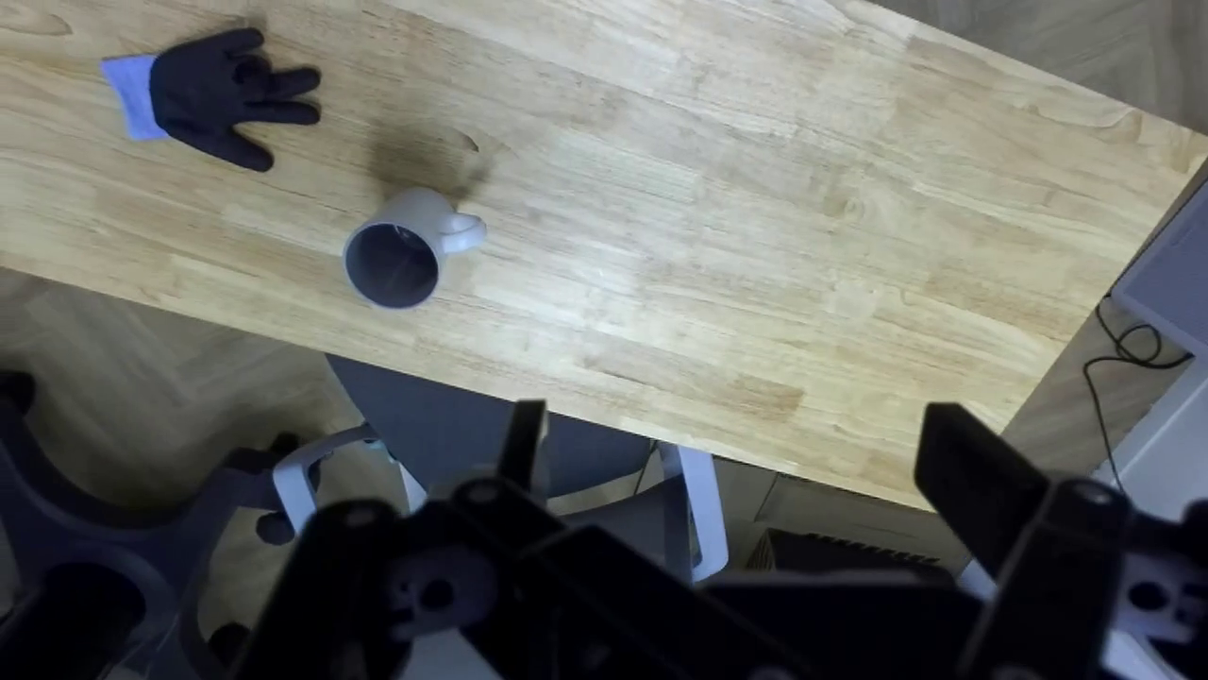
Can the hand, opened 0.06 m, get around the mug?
No
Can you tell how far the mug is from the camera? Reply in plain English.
0.588 m or so.
